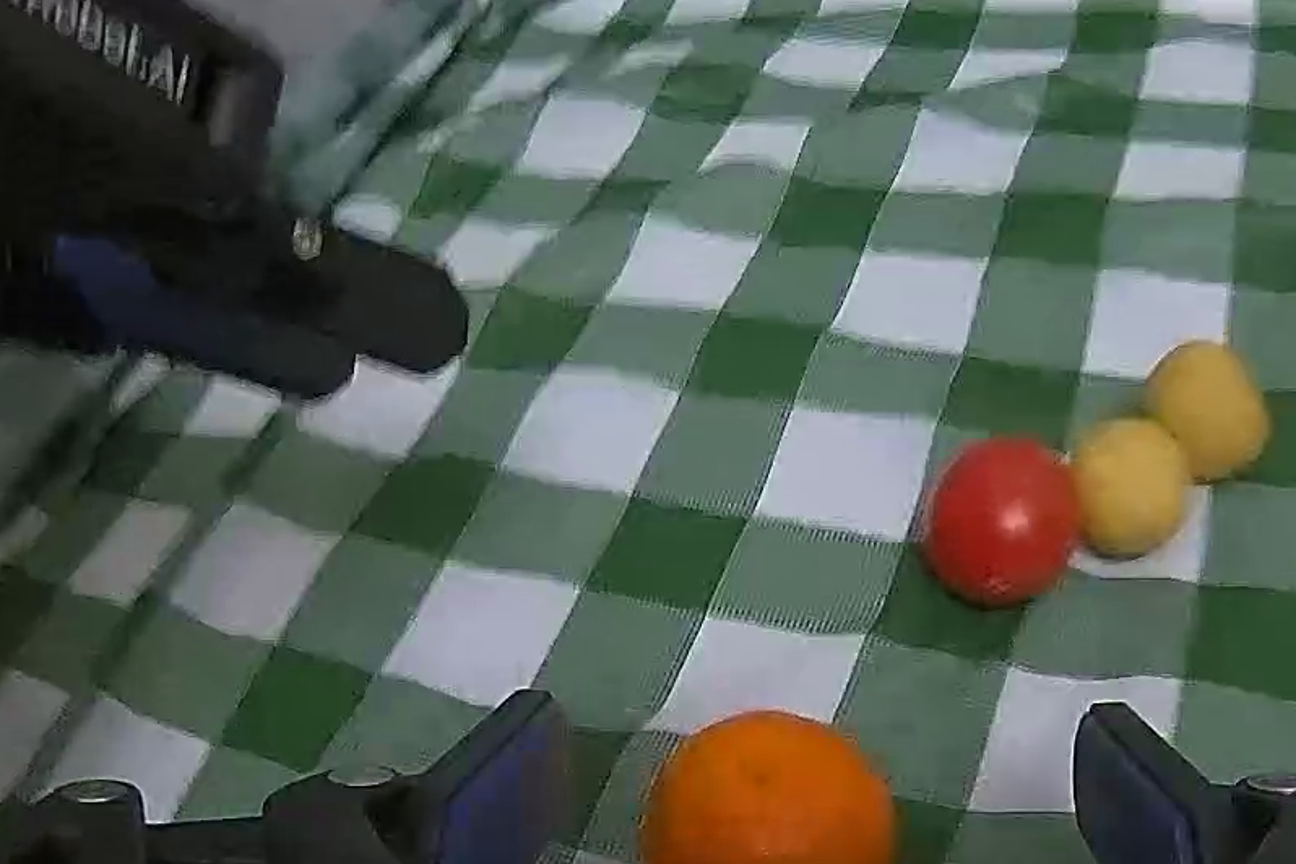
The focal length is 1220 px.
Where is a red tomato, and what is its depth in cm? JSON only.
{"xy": [999, 523], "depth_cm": 22.2}
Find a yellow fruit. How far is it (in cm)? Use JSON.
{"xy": [1199, 392], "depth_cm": 24.3}
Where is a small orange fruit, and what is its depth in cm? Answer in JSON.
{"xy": [765, 838], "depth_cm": 16.6}
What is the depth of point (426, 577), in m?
0.25
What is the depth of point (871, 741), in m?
0.21
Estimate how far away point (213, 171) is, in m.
0.12
